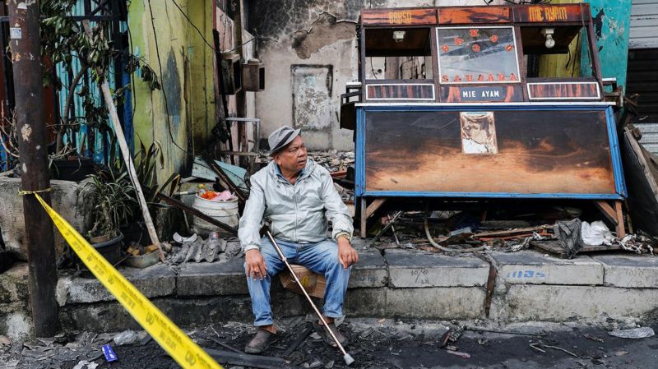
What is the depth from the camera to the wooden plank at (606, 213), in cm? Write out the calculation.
Edges: (597, 200), (617, 224)
Actual size across the view ~ 26.9 cm
Apparent size = sqrt((617 - 597)**2 + (224 - 200)**2) = 31 px
Focal length ~ 530 px
Depth = focal length * actual size / apparent size = 530 * 26.9 / 31 = 459.9 cm
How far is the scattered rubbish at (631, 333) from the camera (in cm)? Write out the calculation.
Edges: (609, 334), (653, 330)
Actual size across the view ~ 33.8 cm
Apparent size = sqrt((653 - 609)**2 + (334 - 330)**2) = 44 px
Depth = focal length * actual size / apparent size = 530 * 33.8 / 44 = 407.1 cm
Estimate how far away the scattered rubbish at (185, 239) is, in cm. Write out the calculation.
Edges: (172, 237), (197, 239)
Actual size across the view ~ 23.5 cm
Apparent size = sqrt((197 - 172)**2 + (239 - 237)**2) = 25 px
Depth = focal length * actual size / apparent size = 530 * 23.5 / 25 = 498.2 cm
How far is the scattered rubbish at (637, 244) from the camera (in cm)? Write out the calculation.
Edges: (618, 244), (657, 246)
Actual size across the view ~ 34.2 cm
Apparent size = sqrt((657 - 618)**2 + (246 - 244)**2) = 39 px
Depth = focal length * actual size / apparent size = 530 * 34.2 / 39 = 464.8 cm
